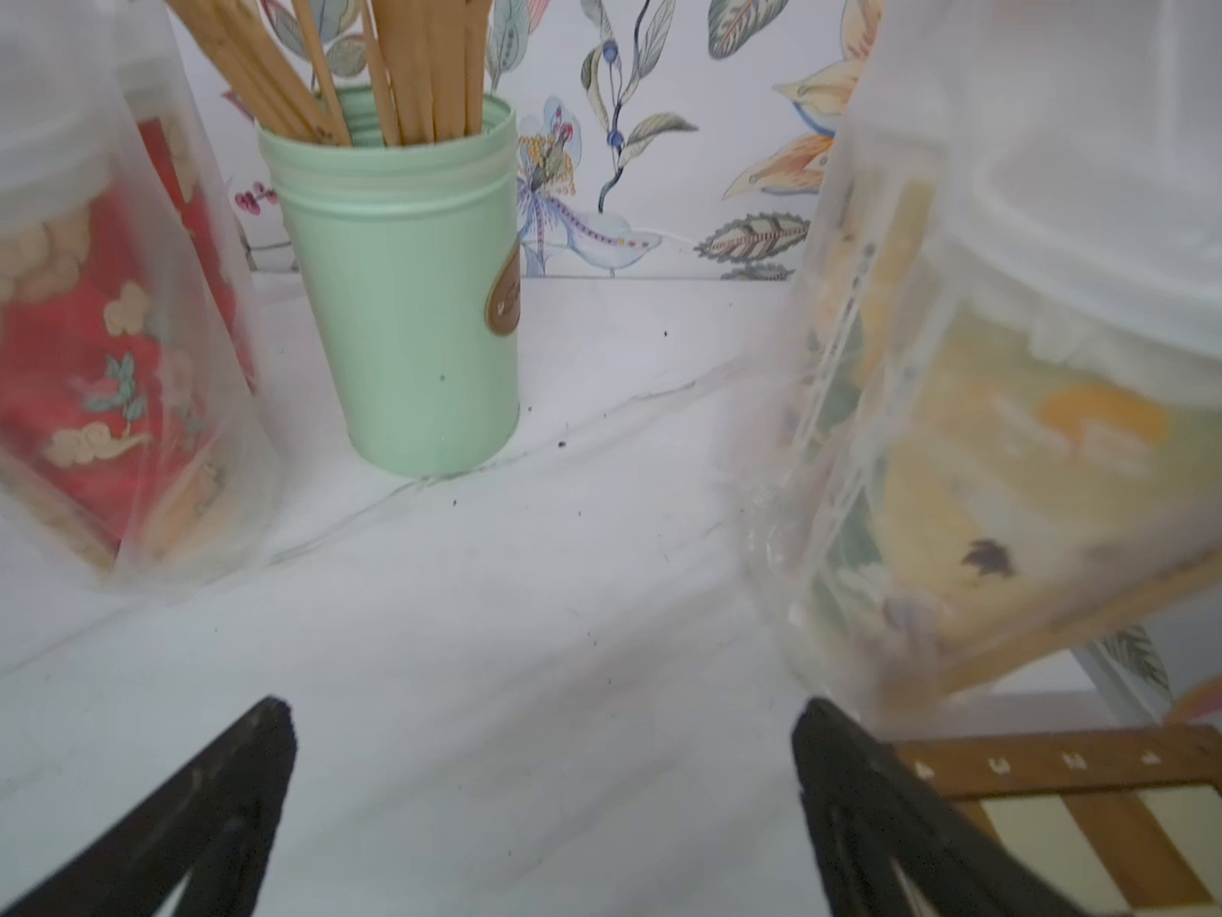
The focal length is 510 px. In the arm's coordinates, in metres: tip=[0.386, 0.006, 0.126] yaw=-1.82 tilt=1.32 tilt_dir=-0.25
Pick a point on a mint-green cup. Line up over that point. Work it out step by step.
Mint-green cup: pixel (401, 221)
Spot straight below the gripper: (535, 877)
Offset right in the image ≈ -0.053 m
Offset up in the image ≈ 0.148 m
Image right, in the arm's axes = (cos(yaw), sin(yaw)) = (cos(-1.82), sin(-1.82)) = (-0.247, -0.969)
Image up, in the arm's axes = (-sin(yaw), cos(yaw)) = (0.969, -0.247)
Move = offset right * image right + offset up * image up = -0.053 * (-0.247, -0.969) + 0.148 * (0.969, -0.247) = (0.157, 0.015) m
Goal = tip + move = (0.386, 0.006) + (0.157, 0.015) = (0.543, 0.021) m
Distance to move = sqrt(0.157^2 + 0.015^2) = 0.158 m
Already lined up (within 0.02 m)? 0.158 >= 0.02, so no
